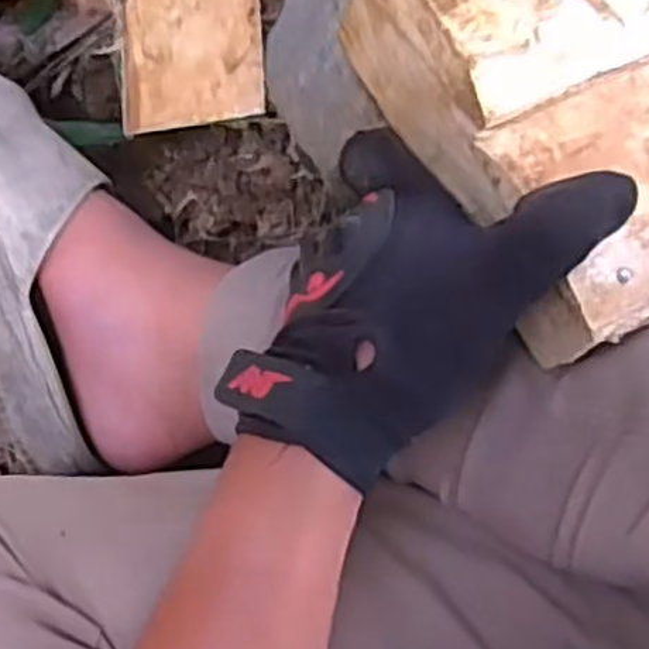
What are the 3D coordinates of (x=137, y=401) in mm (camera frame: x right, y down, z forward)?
(-99, 40, 493)

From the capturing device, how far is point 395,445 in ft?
1.143

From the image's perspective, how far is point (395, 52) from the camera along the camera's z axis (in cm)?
39.4

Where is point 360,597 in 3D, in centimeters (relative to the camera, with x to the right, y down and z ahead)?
(1.5, 11.8, 41.5)

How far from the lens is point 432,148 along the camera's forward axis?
397 mm

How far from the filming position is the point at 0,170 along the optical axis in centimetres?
49.1

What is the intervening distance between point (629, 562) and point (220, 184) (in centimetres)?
30.6

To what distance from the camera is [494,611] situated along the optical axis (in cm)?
43.4

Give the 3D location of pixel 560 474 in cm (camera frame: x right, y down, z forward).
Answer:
(9.3, 6.0, 38.8)

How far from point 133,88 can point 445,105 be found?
24.0 cm

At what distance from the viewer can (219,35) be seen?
1.769ft

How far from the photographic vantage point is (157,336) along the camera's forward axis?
0.489 m

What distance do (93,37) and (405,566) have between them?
37.2 centimetres

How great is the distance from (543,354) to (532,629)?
138 millimetres

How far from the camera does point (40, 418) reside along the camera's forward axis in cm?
48.5

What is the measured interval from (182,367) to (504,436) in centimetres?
17.7

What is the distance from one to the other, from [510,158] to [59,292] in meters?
0.252

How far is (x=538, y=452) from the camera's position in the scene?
39.2cm
